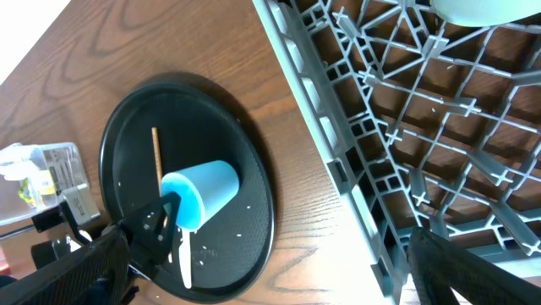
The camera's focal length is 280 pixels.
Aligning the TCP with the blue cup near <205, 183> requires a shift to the left.
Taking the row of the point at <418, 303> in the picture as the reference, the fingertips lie above it.
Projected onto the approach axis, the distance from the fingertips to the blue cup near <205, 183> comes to 8.4 in.
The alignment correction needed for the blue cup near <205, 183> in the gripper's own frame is 3.0 in to the left and 4.0 in down.
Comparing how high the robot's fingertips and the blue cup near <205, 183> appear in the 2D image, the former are lower.
